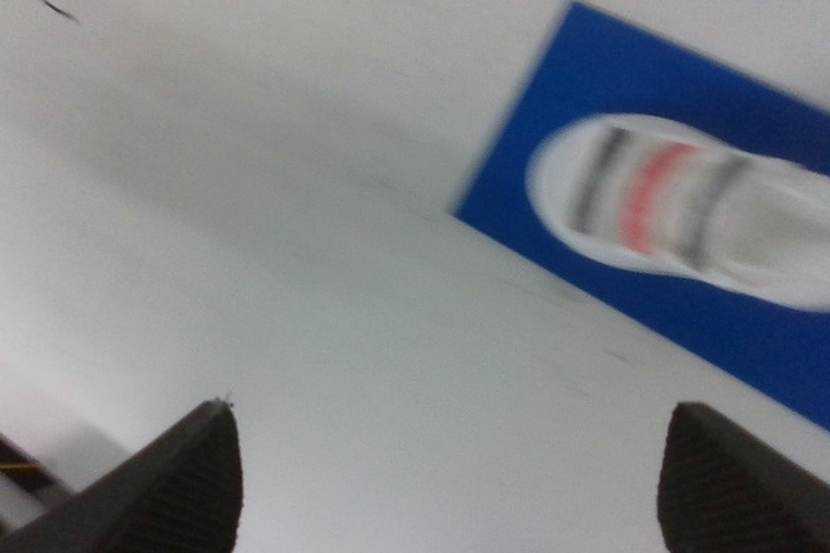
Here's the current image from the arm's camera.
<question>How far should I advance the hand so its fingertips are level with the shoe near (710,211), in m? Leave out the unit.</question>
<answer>0.126</answer>
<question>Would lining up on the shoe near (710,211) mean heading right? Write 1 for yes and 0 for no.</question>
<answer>1</answer>
